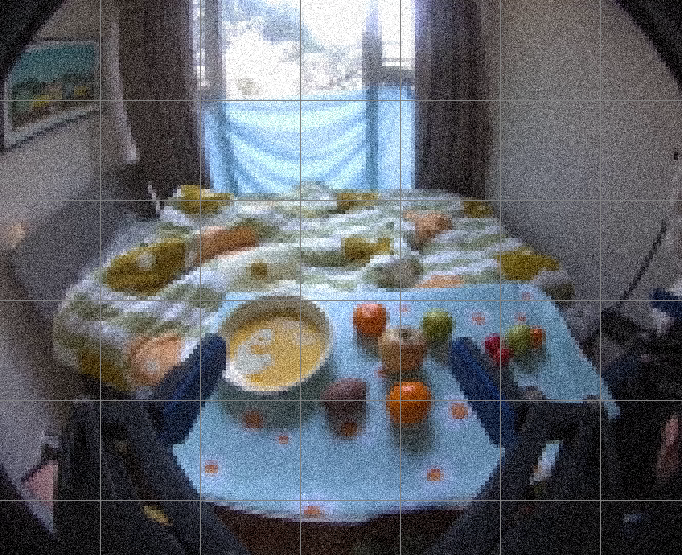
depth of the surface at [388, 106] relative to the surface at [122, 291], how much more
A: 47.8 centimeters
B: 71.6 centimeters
B

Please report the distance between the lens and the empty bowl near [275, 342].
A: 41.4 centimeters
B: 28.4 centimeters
A

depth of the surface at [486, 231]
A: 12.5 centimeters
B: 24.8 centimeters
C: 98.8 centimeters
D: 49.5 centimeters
C

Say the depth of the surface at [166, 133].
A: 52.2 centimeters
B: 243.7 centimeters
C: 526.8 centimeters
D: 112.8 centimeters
D

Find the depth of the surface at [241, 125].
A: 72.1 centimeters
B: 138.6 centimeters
B

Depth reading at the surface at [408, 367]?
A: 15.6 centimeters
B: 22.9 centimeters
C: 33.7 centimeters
C

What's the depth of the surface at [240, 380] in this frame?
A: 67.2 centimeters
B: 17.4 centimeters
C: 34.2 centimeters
C

